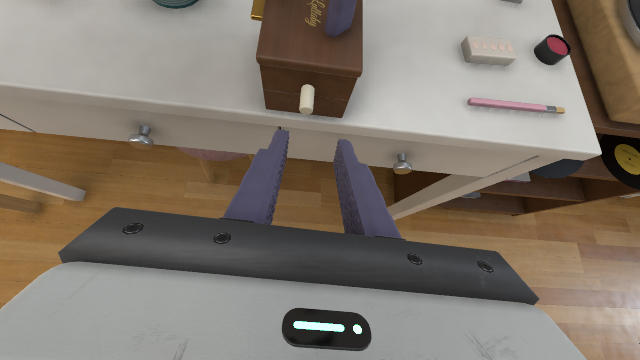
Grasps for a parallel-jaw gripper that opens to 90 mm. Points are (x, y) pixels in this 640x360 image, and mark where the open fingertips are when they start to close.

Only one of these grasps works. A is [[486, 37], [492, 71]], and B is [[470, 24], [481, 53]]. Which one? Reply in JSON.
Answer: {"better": "A", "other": "finger_hits_object"}

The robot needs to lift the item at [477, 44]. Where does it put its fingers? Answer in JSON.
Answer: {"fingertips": [[459, 57], [516, 61]]}

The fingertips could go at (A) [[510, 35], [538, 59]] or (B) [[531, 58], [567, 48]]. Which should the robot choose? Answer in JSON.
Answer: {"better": "B", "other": "finger_hits_object"}

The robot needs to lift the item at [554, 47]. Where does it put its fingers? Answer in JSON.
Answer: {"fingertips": [[533, 38], [565, 67]]}

